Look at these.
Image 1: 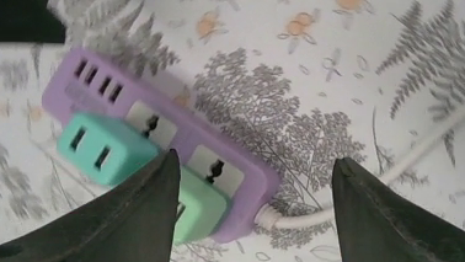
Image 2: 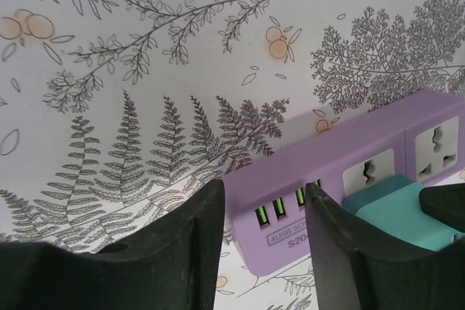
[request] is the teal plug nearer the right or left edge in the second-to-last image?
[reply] Left
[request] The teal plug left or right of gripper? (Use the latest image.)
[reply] Right
